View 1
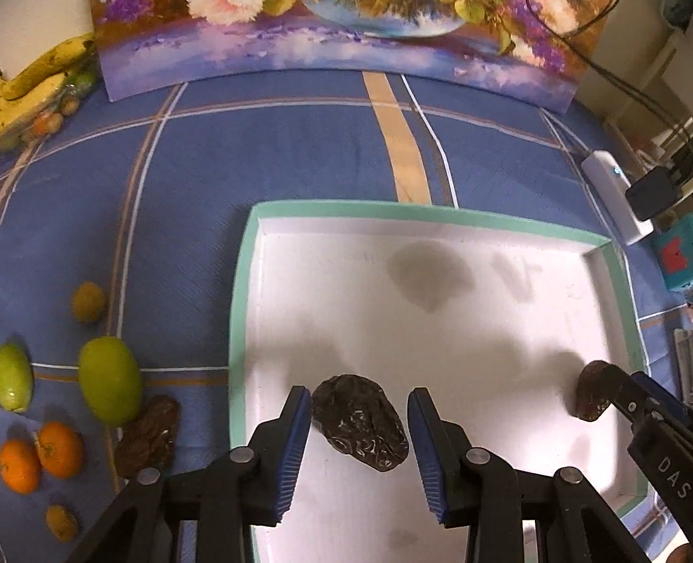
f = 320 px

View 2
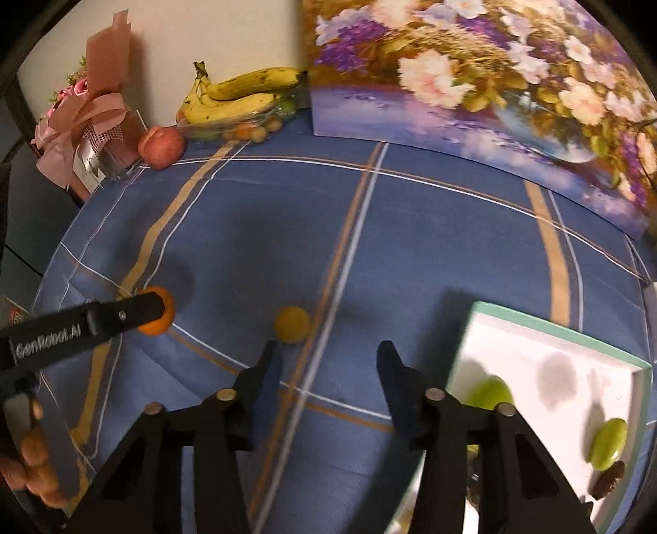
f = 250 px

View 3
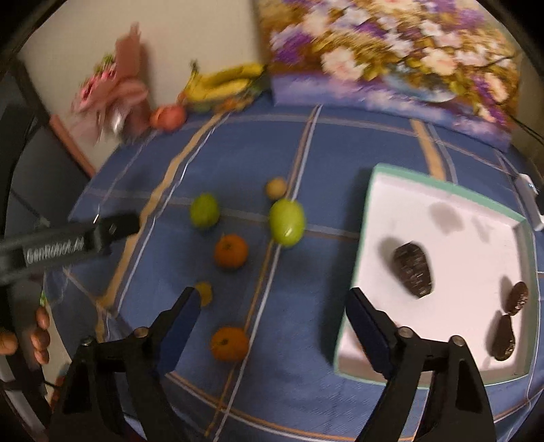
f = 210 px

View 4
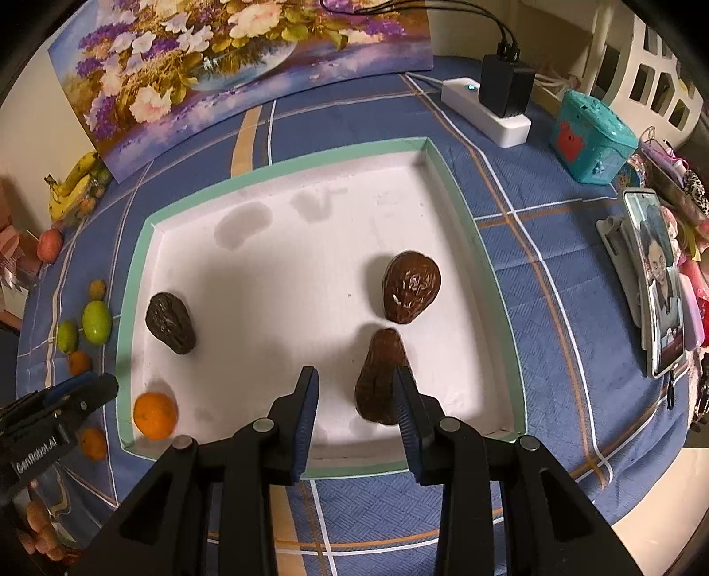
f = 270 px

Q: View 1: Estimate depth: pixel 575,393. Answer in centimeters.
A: 18.2
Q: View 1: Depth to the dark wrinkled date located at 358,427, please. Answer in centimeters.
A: 13.5
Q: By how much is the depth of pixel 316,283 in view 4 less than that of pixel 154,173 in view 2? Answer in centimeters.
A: 14.6
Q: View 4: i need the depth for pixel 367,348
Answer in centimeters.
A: 17.1
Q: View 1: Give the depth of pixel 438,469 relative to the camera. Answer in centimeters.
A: 7.0
